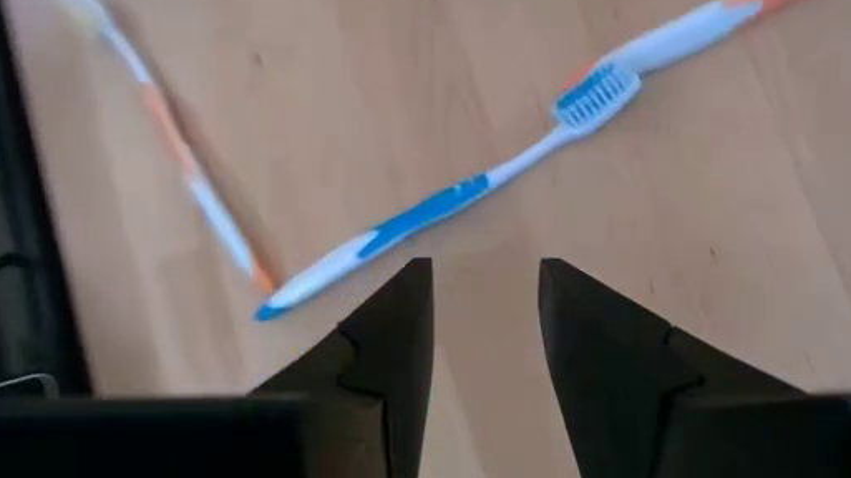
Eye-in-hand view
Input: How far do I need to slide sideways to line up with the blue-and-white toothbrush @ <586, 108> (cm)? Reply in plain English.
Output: Laterally, the blue-and-white toothbrush @ <586, 108> lies away from the gripper tips by 3.9 centimeters right.
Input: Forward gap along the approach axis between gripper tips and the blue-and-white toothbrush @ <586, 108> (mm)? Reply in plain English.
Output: In the pointing direction, the distance still to close between the jaws and the blue-and-white toothbrush @ <586, 108> is 89 millimeters.
